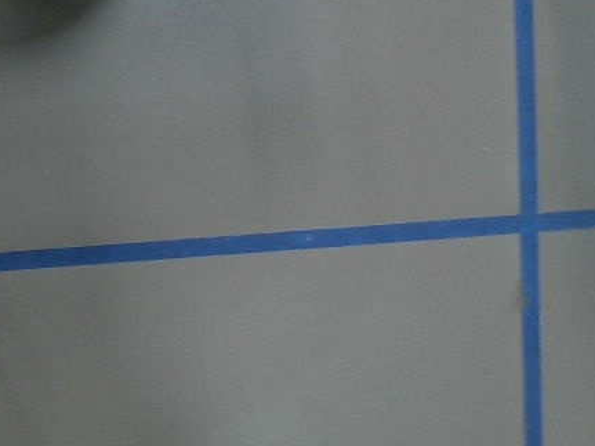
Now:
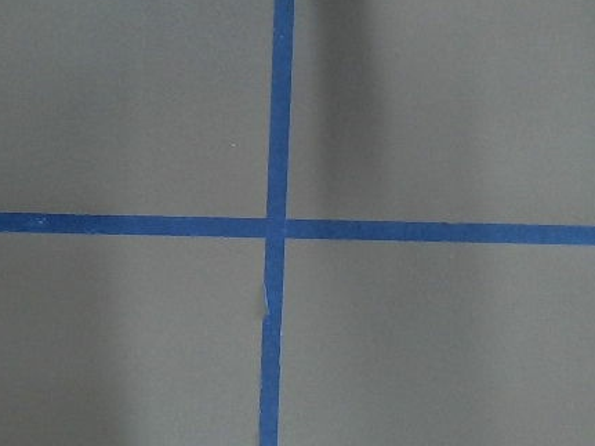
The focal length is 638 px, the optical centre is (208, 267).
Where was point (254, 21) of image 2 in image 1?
[497, 30]
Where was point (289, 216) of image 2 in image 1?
[541, 210]
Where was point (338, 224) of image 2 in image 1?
[588, 214]
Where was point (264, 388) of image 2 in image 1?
[527, 376]
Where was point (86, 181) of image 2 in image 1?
[348, 195]
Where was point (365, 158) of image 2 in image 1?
out of view
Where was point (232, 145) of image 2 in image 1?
[483, 149]
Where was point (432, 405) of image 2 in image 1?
out of view
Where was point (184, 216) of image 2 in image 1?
[442, 219]
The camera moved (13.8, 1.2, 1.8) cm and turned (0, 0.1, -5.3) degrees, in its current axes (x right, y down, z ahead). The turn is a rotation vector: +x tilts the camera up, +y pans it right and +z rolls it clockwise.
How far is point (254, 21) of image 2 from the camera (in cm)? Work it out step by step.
Same point in image 1: (497, 30)
Lens distortion: small
Without the rotation = (497, 30) rotated by (0, -0.1, 5.3) degrees = (516, 58)
Disparity in x = 516 - 254 = 262 px
Pixels from centre = 516 - 208 = 308 px
Depth = (focal length * move right - pixels from centre * move ahead) / disparity = (638 * 13.8 - 308 * 1.8) / 262 = (8804.4 - 554.4) / 262 = 8250 / 262 = 31.5 cm
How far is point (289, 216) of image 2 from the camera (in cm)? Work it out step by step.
Same point in image 1: (541, 210)
Lens distortion: small
Without the rotation = (541, 210) rotated by (0, -0.1, 5.3) degrees = (543, 241)
Disparity in x = 543 - 289 = 254 px
Pixels from centre = 543 - 208 = 335 px
Depth = (focal length * move right - pixels from centre * move ahead) / disparity = (638 * 13.8 - 335 * 1.8) / 254 = (8804.4 - 603) / 254 = 8201.4 / 254 = 32.3 cm
